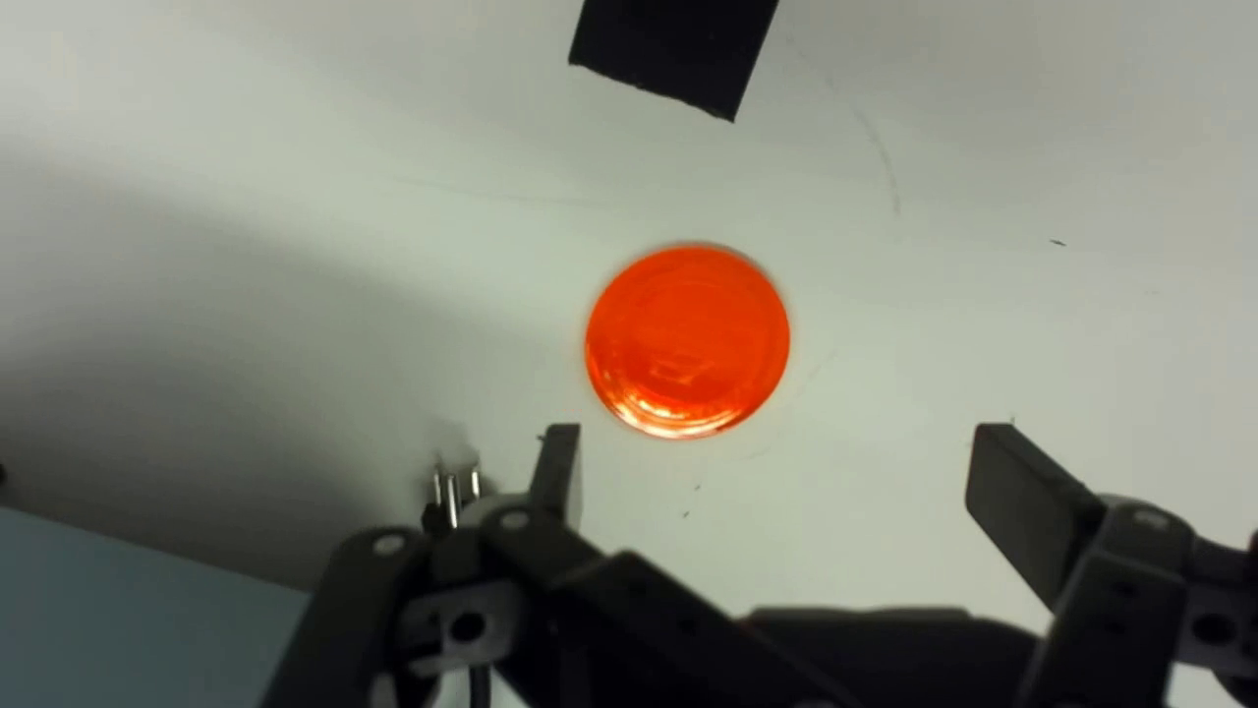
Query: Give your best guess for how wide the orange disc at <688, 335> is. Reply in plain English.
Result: To fit around the orange disc at <688, 335>, the fingers should spread 0.066 m.
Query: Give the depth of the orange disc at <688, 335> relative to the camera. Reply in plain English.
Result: The orange disc at <688, 335> lies at roughly 0.232 m from the camera.
